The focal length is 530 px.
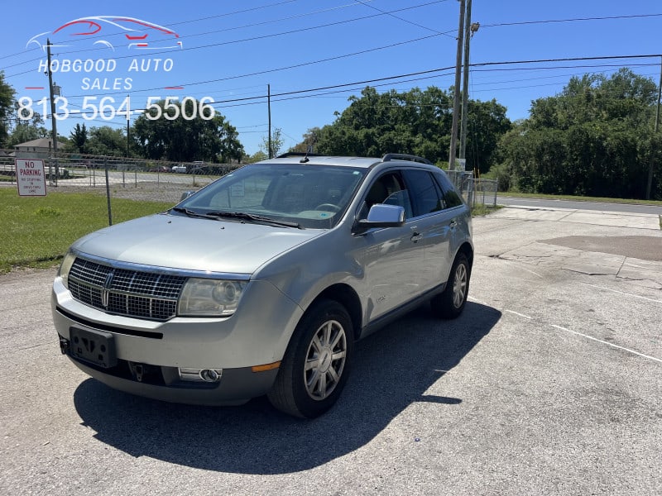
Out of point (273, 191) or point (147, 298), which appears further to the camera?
point (273, 191)

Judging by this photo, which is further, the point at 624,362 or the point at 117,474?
the point at 624,362

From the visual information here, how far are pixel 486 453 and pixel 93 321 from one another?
2.54m

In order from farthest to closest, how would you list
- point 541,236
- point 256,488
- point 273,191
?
point 541,236, point 273,191, point 256,488

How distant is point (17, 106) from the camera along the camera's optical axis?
60344mm

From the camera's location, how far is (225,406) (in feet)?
11.6

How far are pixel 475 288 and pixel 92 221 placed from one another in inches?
420

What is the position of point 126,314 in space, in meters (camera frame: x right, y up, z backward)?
(-1.22, -0.40, -3.15)

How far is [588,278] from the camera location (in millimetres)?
9094

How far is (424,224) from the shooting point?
5098 mm

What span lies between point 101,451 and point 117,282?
100cm

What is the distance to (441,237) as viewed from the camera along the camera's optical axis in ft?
18.0

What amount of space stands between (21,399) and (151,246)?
1.57m

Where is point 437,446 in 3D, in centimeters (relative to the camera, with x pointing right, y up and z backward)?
(67, -125, -331)

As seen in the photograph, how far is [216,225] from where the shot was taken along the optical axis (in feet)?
12.8

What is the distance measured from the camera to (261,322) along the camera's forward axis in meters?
3.09

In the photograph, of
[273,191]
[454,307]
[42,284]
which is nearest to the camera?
[273,191]

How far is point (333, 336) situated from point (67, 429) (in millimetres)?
1817

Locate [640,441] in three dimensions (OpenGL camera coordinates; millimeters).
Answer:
(2042, -1279, -3475)

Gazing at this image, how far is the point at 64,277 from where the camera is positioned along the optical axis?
369cm

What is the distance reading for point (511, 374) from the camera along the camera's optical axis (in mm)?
4605

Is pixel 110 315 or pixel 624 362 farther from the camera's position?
pixel 624 362

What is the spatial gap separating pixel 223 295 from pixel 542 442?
226 cm
